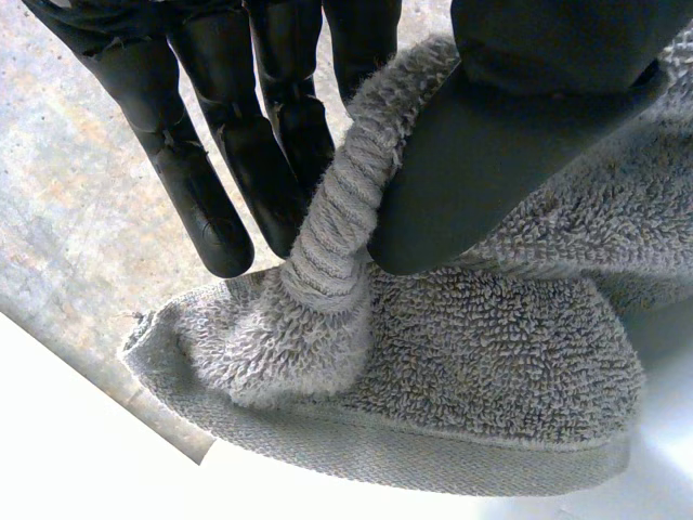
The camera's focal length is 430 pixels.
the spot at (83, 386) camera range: 23.8 in
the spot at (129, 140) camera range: 22.8 in
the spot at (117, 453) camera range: 23.7 in
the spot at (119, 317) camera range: 23.8 in
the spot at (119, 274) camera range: 23.6 in
